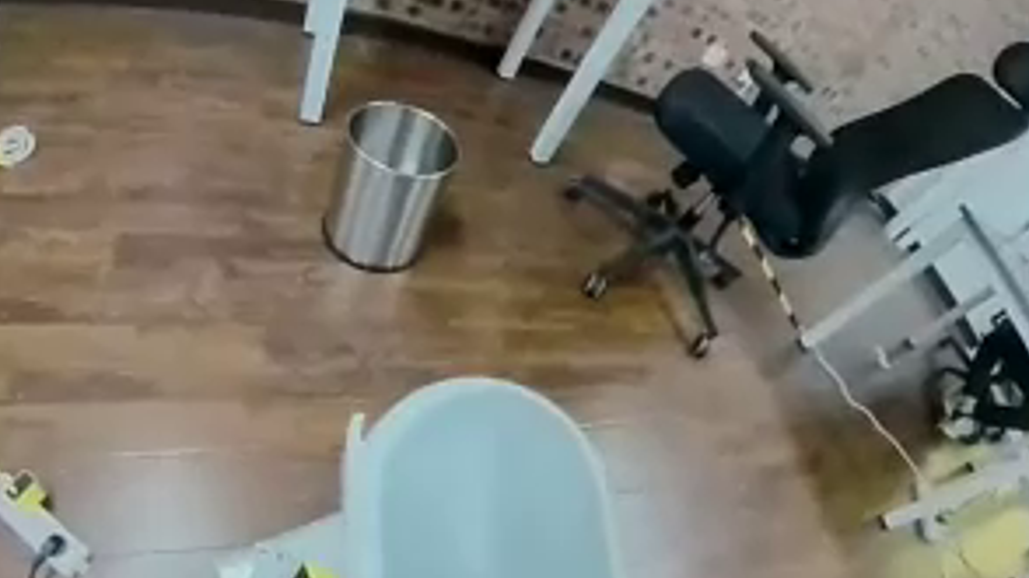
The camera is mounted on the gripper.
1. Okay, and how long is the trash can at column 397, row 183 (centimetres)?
Around 37.1 centimetres.
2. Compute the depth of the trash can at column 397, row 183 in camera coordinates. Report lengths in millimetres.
Around 968 millimetres.
